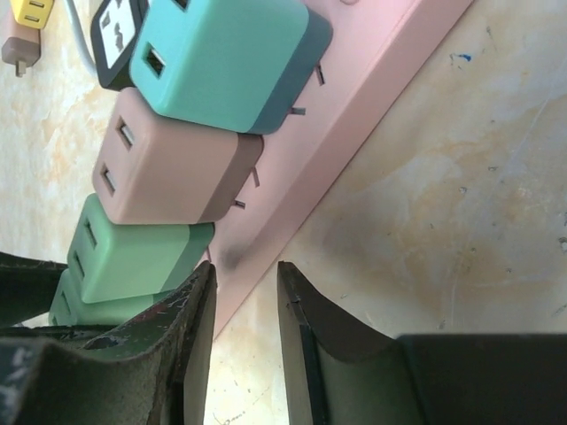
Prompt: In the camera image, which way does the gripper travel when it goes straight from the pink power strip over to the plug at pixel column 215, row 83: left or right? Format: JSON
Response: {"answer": "left"}

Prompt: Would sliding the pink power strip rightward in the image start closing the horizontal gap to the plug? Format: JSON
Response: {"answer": "no"}

